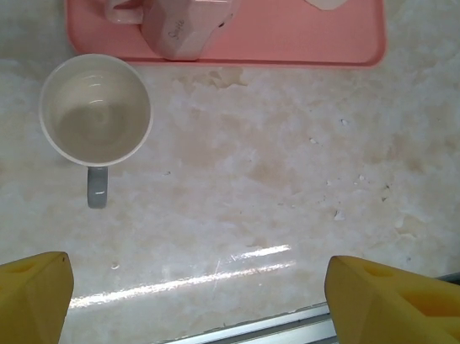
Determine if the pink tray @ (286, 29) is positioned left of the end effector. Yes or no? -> No.
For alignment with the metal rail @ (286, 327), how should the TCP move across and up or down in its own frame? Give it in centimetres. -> 10.2 to the right and 28.0 down
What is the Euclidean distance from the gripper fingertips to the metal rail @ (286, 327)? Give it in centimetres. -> 34.9
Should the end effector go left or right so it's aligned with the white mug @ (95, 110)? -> left
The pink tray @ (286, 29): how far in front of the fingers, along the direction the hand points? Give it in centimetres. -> 34.6
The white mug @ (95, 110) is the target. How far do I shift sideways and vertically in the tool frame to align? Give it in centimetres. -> 10.2 to the left and 3.7 down
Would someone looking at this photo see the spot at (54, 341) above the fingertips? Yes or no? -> No.
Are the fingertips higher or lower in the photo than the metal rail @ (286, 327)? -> Higher.
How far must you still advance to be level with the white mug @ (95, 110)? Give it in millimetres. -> 240
